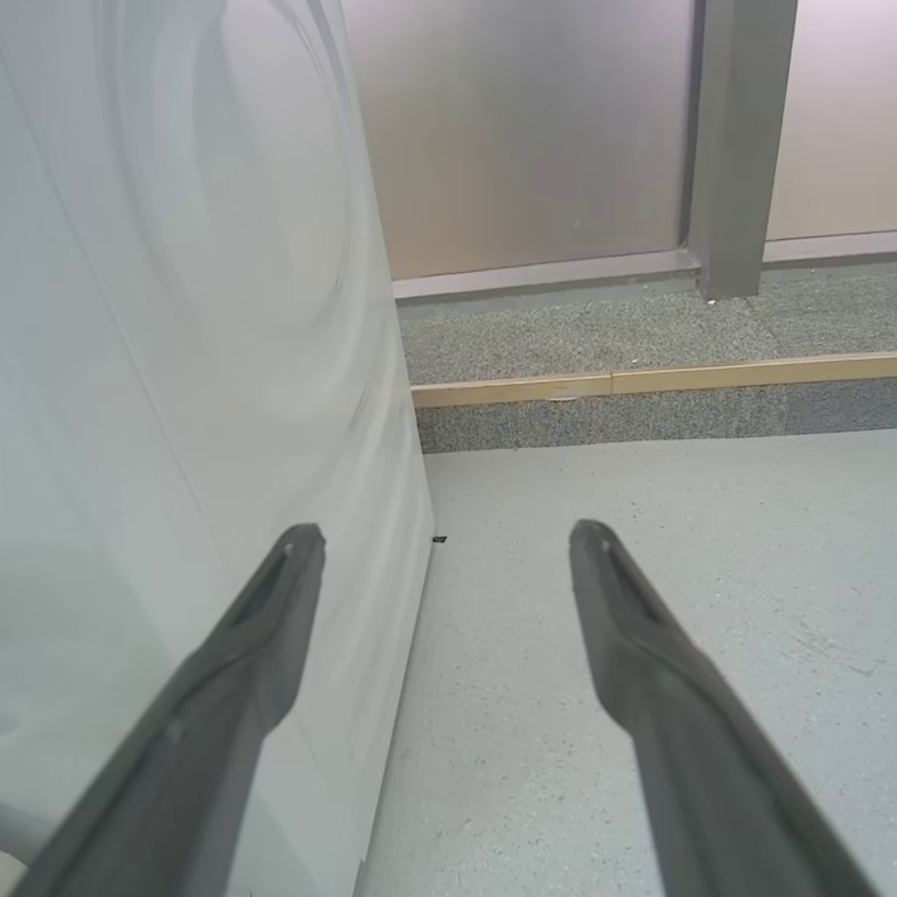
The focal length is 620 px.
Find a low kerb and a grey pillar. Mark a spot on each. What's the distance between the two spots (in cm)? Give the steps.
Low kerb: pixel (778, 370), depth ≈ 85.0 cm
Grey pillar: pixel (740, 140), depth ≈ 89.3 cm
Offset across the image ≈ 34.4 cm
Depth offset = 89.3 - 85.0 = 4.3 cm
Straight-line distance = √(offset across the image² + depth offset²) = √(34.4² + 4.3²) = 34.7 cm
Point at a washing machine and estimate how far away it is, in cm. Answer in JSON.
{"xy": [86, 316], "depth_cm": 21.3}
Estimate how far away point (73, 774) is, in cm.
31.6
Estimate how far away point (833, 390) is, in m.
0.852
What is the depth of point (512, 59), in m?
0.946
